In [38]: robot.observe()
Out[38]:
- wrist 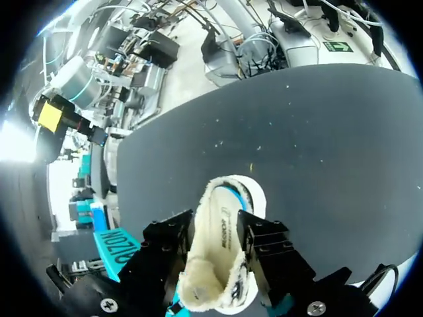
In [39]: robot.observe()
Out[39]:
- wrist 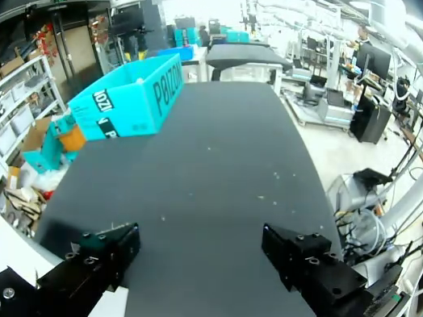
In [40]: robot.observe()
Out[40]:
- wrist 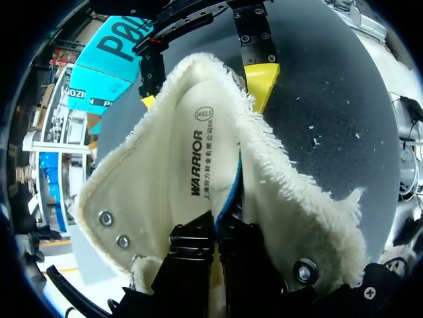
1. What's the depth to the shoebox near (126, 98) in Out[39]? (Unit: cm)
37.3
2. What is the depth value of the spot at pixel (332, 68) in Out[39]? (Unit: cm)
150.2
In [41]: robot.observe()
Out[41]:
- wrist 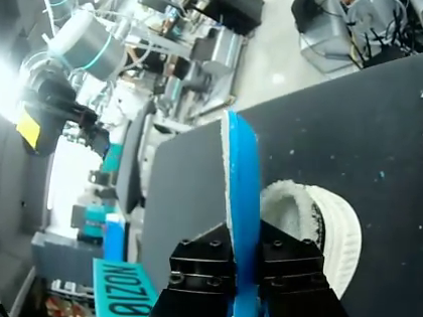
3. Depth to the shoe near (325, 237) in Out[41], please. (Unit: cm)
9.9
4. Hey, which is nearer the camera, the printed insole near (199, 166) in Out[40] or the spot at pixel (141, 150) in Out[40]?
spot at pixel (141, 150) in Out[40]
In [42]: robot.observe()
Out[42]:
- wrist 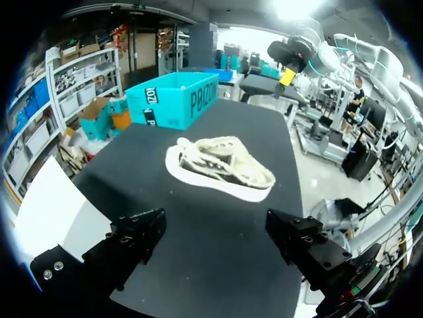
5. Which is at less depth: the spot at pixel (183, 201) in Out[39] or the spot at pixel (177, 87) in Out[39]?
spot at pixel (183, 201) in Out[39]
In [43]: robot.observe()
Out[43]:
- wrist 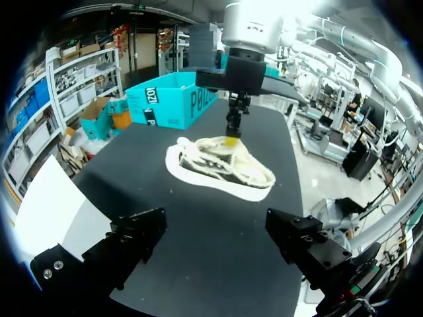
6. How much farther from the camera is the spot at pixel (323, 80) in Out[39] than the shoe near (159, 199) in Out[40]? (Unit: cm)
176.1
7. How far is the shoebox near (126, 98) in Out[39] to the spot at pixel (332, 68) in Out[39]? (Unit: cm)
227.4
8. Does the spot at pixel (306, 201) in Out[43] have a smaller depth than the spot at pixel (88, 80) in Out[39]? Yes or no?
Yes
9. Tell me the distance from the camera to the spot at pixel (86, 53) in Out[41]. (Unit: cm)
33.3
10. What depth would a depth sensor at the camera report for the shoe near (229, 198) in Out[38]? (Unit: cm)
15.2
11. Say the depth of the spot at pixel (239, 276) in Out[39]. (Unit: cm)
20.1
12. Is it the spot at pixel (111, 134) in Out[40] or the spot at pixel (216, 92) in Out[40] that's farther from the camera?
spot at pixel (111, 134) in Out[40]
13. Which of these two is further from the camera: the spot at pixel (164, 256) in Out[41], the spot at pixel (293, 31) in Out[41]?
spot at pixel (293, 31) in Out[41]
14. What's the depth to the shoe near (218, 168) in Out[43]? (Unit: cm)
26.7
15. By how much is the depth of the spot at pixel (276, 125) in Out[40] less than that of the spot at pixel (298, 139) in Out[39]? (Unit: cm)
31.3
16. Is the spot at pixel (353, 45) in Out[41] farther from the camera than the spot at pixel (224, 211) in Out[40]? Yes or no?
Yes
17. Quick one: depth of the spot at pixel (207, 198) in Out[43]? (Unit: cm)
29.8
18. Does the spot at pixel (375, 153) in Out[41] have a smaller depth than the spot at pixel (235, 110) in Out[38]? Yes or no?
Yes
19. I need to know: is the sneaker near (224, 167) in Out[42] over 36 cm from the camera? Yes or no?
No
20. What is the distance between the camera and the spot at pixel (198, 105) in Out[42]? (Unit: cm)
52.3
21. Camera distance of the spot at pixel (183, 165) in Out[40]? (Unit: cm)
11.4
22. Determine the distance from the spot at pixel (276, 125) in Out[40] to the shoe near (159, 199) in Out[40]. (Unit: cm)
10.9
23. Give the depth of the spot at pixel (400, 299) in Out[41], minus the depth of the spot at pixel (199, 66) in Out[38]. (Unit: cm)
-123.1
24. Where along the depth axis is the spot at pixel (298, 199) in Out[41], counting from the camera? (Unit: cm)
11.3
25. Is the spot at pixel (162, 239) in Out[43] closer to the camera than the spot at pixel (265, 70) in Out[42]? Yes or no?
Yes
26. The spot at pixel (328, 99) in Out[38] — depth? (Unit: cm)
12.8
